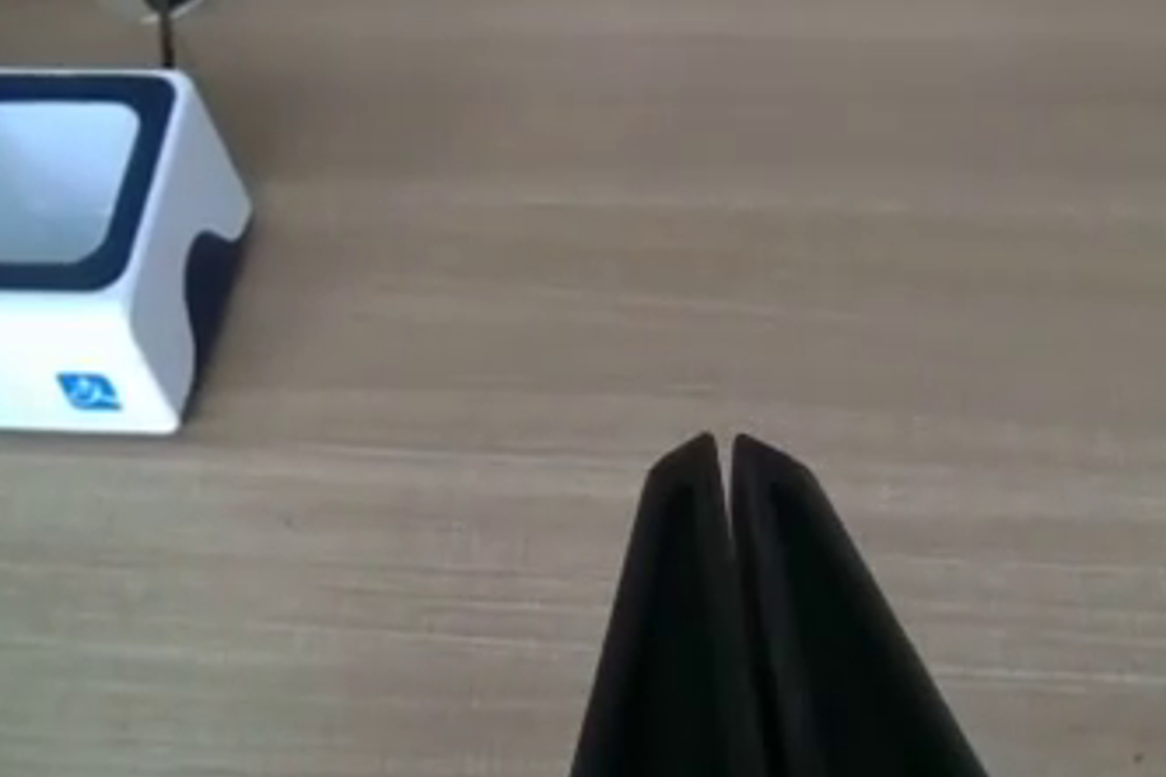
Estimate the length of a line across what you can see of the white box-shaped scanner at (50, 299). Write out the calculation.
True span ~ 13.0 cm
Endpoints: (50, 71), (50, 428)
Apparent span = 428 - 71 = 357 px
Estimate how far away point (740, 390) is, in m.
0.45
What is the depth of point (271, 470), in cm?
42.7
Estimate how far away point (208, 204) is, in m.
0.43
